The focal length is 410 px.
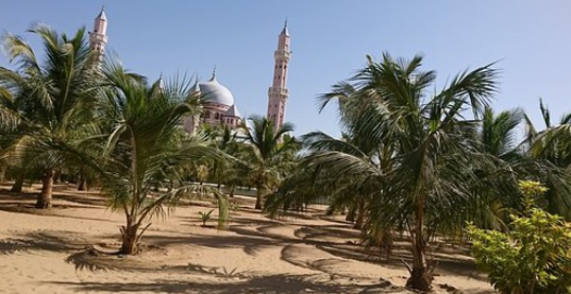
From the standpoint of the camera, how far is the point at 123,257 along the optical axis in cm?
730

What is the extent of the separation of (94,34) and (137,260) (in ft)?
153

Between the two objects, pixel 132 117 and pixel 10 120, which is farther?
pixel 10 120

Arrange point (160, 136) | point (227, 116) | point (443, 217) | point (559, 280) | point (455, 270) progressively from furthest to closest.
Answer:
point (227, 116) → point (455, 270) → point (160, 136) → point (443, 217) → point (559, 280)

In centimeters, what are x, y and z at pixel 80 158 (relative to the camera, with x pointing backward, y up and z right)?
(-756, -22, -379)

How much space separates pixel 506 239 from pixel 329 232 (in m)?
10.5

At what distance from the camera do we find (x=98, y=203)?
58.6 ft

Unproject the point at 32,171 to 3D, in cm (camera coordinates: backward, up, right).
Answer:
(-1335, -79, -823)

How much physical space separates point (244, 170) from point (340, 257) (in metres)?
14.1

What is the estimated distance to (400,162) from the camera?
647 centimetres

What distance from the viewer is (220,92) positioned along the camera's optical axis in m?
63.8

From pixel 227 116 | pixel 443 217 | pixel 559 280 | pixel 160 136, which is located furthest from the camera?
pixel 227 116

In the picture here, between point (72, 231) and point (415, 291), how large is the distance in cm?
790

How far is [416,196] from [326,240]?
25.5 feet

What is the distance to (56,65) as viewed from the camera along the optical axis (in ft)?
41.8

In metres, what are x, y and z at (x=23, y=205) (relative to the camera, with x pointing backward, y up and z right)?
(-13.75, -1.96, -8.76)

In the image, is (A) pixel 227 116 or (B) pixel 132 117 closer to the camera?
(B) pixel 132 117

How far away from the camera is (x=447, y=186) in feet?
19.7

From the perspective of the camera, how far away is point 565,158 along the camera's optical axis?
10348mm

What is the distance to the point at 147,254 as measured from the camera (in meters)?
7.84

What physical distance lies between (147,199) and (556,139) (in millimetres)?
8359

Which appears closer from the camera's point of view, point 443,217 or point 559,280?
point 559,280

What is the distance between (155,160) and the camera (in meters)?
7.71
